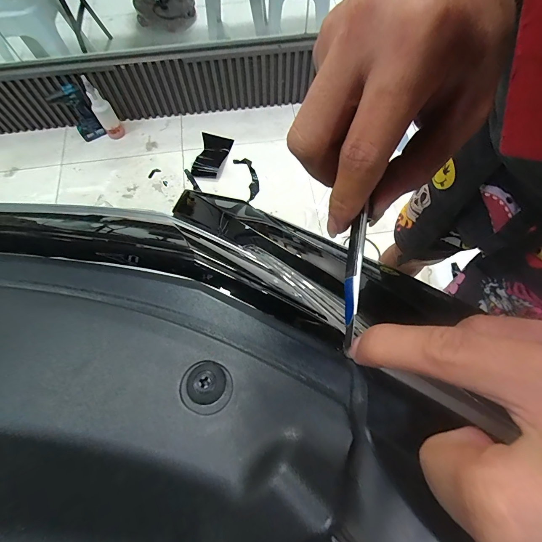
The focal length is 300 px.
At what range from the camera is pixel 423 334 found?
0.118 m

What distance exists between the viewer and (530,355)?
0.100 m

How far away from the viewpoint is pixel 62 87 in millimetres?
1371

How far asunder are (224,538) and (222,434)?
0.036 meters

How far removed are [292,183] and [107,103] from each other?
3.076 feet

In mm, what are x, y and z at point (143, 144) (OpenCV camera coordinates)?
(-657, -652, 1571)

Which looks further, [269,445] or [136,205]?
[136,205]

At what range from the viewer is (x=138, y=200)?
1413 mm

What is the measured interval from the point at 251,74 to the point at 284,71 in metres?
0.158

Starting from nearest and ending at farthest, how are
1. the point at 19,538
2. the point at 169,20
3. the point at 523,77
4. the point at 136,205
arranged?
the point at 523,77
the point at 19,538
the point at 136,205
the point at 169,20

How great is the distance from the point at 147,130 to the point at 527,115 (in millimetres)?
1784

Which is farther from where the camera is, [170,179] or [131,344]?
[170,179]

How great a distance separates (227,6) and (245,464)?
2.424m

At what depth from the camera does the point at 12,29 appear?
1.289 metres

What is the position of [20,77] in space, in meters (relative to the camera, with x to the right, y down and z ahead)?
(-1.097, -0.847, 1.333)

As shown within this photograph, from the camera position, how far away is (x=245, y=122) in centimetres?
160.6

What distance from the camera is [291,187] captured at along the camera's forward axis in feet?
4.771

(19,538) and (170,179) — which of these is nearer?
(19,538)

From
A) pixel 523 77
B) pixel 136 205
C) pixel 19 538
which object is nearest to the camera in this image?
pixel 523 77

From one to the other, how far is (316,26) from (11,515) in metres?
1.850

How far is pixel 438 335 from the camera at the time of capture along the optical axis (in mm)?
115

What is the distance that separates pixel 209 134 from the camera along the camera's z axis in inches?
61.81

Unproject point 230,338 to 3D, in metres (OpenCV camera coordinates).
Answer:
(-0.020, 0.033, 0.148)
